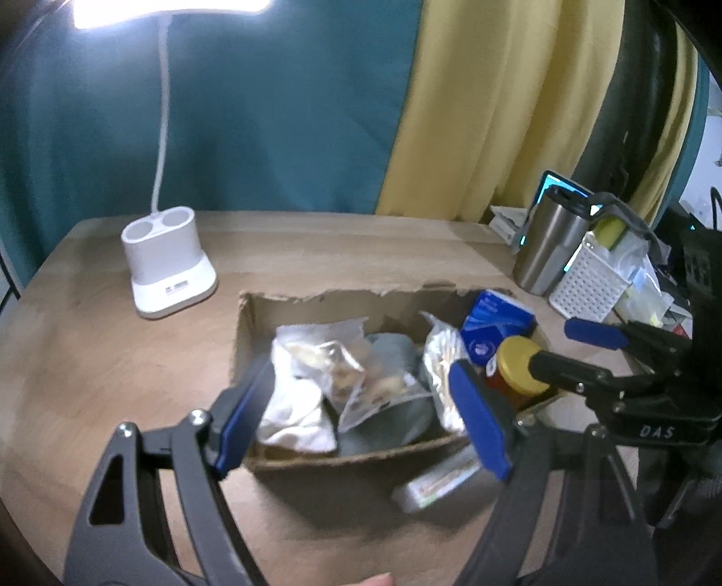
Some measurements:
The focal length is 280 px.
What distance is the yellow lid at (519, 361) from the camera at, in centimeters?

18.7 centimeters

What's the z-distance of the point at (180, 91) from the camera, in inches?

9.6 inches

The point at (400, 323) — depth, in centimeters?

24.5 centimeters

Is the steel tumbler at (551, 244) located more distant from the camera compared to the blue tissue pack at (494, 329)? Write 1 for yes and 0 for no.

1

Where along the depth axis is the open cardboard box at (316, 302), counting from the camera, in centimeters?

21.0 centimeters

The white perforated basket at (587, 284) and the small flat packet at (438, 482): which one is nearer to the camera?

the small flat packet

